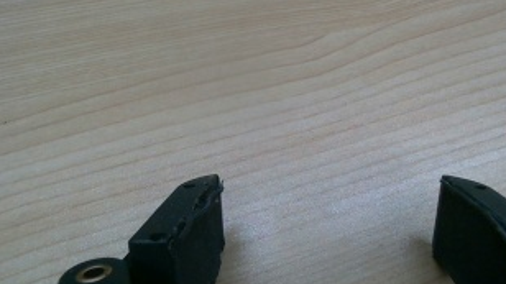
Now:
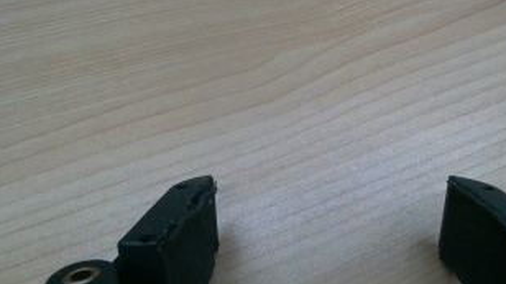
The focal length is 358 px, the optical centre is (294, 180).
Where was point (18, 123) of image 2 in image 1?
[89, 81]
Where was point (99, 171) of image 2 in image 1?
[162, 127]
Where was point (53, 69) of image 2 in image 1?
[120, 36]
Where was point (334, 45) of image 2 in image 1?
[381, 27]
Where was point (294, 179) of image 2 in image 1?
[342, 144]
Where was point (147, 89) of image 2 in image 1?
[205, 58]
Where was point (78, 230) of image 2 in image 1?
[143, 176]
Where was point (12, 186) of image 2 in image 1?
[84, 135]
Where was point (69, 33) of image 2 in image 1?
[134, 5]
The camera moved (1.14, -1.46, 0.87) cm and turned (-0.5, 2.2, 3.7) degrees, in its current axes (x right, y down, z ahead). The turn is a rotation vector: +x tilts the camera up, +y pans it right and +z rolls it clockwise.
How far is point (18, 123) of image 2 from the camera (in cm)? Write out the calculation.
In image 1: (89, 81)
Lens distortion: small
With the camera's turn undone = (89, 81) rotated by (0.5, -2.2, -3.7) degrees = (64, 89)
Parallax in x = 64 - 18 = 46 px
Pixels from centre = 64 - 294 = -230 px
Depth = (focal length × move right - pixels from centre × move ahead) / parallax = (358 × 1.14 - (-230) × 0.87) / 46 = (408.12 - (-200.1)) / 46 = 608.22 / 46 = 13.2 cm
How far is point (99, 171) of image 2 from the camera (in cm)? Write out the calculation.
In image 1: (162, 127)
Lens distortion: small
With the camera's turn undone = (162, 127) rotated by (0.5, -2.2, -3.7) degrees = (143, 132)
Parallax in x = 143 - 99 = 44 px
Pixels from centre = 143 - 294 = -151 px
Depth = (focal length × move right - pixels from centre × move ahead) / parallax = (358 × 1.14 - (-151) × 0.87) / 44 = (408.12 - (-131.37)) / 44 = 539.49 / 44 = 12.3 cm
